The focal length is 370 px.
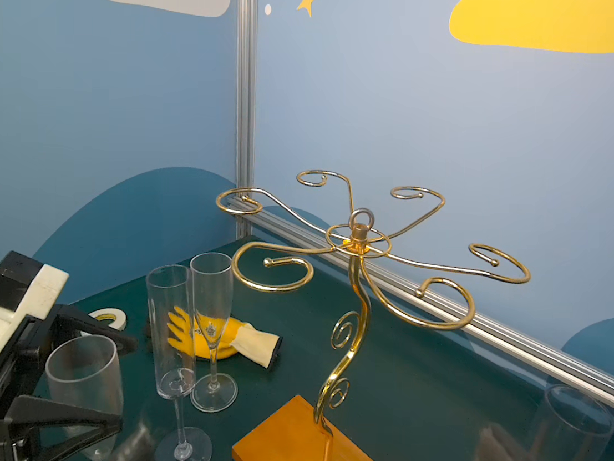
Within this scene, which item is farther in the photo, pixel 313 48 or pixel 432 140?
pixel 313 48

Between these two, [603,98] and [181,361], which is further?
[603,98]

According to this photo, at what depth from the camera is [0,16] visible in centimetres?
57.6

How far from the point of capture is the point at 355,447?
483mm

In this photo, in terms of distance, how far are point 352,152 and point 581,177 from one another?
0.40 m

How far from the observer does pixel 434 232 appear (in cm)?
70.4

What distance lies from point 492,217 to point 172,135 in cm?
67.1

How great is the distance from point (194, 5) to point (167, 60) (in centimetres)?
12.2

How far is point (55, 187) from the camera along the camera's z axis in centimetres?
69.9

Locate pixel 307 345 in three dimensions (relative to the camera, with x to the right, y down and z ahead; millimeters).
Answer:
(0, 197, 686)

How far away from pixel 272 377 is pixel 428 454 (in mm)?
254

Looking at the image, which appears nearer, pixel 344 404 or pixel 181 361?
pixel 181 361

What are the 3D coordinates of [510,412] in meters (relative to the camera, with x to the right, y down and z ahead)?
(0.324, 0.271, 0.588)

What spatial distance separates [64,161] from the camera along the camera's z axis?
696 millimetres

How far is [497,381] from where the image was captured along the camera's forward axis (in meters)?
0.64

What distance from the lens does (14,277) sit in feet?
0.94

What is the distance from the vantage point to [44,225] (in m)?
0.70

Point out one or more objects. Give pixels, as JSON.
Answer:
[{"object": "clear wine glass", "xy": [86, 384]}]
